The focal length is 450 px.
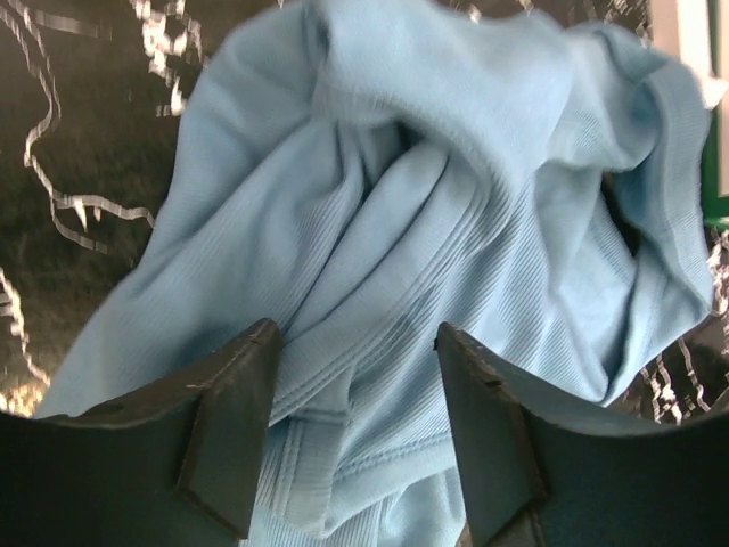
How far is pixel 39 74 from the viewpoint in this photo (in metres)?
0.15

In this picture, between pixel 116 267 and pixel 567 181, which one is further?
pixel 567 181

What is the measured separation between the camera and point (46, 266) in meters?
0.14

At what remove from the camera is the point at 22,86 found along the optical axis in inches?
5.65

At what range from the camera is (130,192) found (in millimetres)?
155

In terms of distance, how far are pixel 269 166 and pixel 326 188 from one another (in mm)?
20

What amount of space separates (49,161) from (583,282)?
25.2 centimetres

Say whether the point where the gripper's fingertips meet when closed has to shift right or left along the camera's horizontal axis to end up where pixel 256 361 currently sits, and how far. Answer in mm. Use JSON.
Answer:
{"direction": "left", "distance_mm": 27}

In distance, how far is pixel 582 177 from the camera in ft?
0.73

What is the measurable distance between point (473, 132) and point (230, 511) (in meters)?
0.12

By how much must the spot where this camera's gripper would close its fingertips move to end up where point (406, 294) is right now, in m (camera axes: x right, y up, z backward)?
(0.016, 0.013, -0.007)

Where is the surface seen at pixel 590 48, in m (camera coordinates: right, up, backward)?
(0.113, 0.115, -0.221)

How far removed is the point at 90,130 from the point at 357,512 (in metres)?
0.17

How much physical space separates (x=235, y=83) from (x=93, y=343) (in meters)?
0.10

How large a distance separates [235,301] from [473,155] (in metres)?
0.09

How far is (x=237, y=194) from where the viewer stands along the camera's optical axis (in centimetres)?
14.6

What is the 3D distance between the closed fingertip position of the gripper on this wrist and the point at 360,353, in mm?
6

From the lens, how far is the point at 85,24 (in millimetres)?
153

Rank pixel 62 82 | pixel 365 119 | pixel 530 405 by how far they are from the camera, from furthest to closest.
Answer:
pixel 62 82, pixel 365 119, pixel 530 405

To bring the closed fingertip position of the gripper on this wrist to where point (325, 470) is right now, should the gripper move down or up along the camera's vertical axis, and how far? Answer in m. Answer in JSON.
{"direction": "down", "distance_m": 0.047}

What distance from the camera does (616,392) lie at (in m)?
0.24

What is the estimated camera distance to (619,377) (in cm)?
23.9

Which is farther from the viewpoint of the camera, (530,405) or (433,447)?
(433,447)

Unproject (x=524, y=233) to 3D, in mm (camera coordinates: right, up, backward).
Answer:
(67, 19, -187)

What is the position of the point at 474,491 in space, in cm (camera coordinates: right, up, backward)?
(2.6, -5.1, -10.5)

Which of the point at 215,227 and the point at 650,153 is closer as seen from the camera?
the point at 215,227

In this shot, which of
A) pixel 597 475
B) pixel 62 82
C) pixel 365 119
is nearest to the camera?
pixel 597 475
